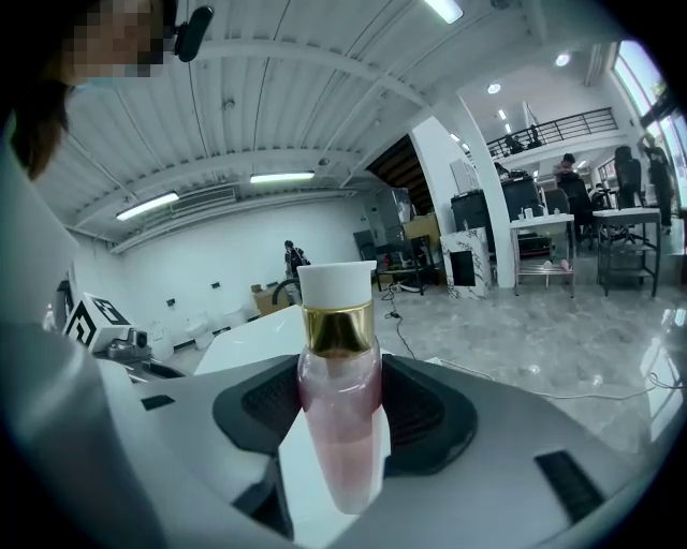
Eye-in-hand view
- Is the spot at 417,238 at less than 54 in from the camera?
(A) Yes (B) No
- (B)
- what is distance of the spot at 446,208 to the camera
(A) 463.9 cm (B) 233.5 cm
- (B)
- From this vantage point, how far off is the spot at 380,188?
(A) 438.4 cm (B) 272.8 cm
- (A)
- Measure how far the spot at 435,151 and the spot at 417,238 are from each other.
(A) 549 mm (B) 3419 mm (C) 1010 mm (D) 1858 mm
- (D)
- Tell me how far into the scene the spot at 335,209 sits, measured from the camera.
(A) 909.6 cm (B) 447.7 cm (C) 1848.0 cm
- (B)
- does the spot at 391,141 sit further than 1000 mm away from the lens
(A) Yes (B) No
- (A)
